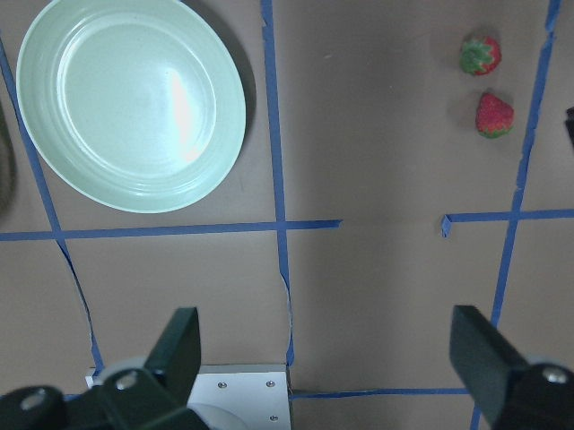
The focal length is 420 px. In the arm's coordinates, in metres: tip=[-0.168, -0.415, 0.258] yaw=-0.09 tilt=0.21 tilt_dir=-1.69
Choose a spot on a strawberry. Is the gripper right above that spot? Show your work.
Strawberry: pixel (481, 55)
Spot straight below the gripper: (313, 143)
Offset right in the picture: about 0.134 m
Offset up in the picture: about 0.077 m
Picture right, in the arm's axes = (cos(yaw), sin(yaw)) = (cos(-0.09), sin(-0.09)) = (0.996, -0.090)
Picture up, in the arm's axes = (-sin(yaw), cos(yaw)) = (0.090, 0.996)
Move = offset right * picture right + offset up * picture up = 0.134 * (0.996, -0.090) + 0.077 * (0.090, 0.996) = (0.140, 0.065) m
New position = tip + move = (-0.168, -0.415) + (0.140, 0.065) = (-0.028, -0.350) m
Length of the move = sqrt(0.140^2 + 0.065^2) = 0.154 m
Lined up (within 0.02 m)? 0.154 >= 0.02, so no
